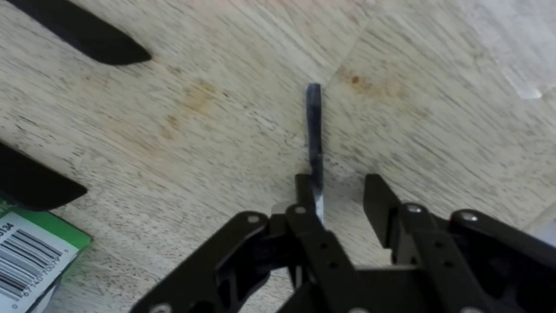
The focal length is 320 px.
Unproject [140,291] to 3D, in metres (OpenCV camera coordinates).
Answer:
(-0.092, 0.088, 0.210)

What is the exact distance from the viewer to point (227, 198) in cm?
17.6

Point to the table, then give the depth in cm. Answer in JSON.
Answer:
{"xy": [226, 151], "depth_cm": 16.3}

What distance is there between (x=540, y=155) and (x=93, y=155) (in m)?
0.227

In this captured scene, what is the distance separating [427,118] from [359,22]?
0.056 meters

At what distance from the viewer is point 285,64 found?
0.471 feet

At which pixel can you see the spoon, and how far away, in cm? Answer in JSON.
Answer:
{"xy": [314, 125], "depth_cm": 15.2}

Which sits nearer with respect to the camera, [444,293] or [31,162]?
[444,293]

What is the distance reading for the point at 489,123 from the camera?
152mm

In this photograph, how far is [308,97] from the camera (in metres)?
0.147

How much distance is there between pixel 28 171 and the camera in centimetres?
16.1

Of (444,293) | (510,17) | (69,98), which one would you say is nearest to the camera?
(444,293)

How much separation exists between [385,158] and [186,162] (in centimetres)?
10.3

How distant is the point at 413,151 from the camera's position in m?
0.160

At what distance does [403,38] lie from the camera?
0.137 meters

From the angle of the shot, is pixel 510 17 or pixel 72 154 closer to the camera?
pixel 510 17

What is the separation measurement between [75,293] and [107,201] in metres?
0.083

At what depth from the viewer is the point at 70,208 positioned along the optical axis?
0.598 feet

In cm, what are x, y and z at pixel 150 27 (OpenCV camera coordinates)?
(-5.6, -5.7, 13.9)
